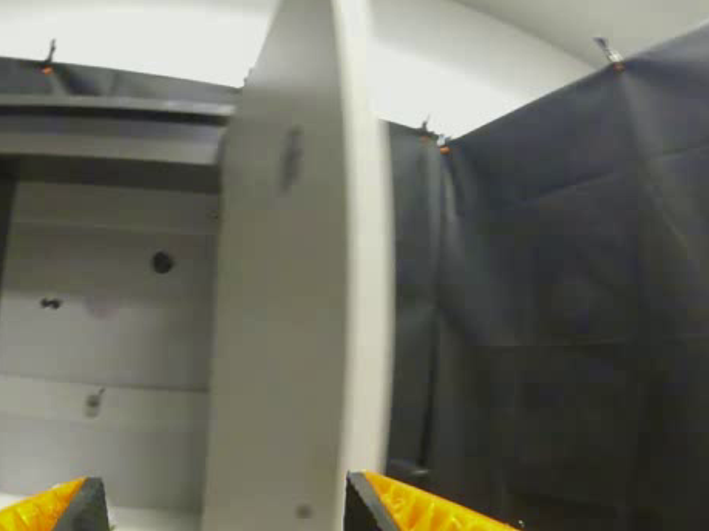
How far apart are point x=442, y=37 and point x=138, y=480 in real space, point to point (centimeters)? Roughly is fine. Just the number. -> 192
In this photo, does point x=549, y=161 lie less than 200 centimetres from the point the shot was taken from? Answer yes or no. -> Yes.
Depth reading at point x=3, y=3 (centimeters)? Roughly is fine. Just the number. -> 104
Give the depth of point x=189, y=190 relative to the camera. Answer in centimeters. Roughly is fine. Just the number. -> 78
Point x=138, y=480 closer than 52 centimetres to the lens? Answer yes or no. -> No.
What distance separates point x=442, y=37 from the camera (centimeters)? Roughly is fine. Just the number. -> 179
Which is the more distant of point x=615, y=128 and point x=610, y=510? -> point x=615, y=128
Could you tell me how far apart point x=3, y=3 and point x=610, y=510 really are (centimeters)? Roughly is fine. Just the number. -> 217
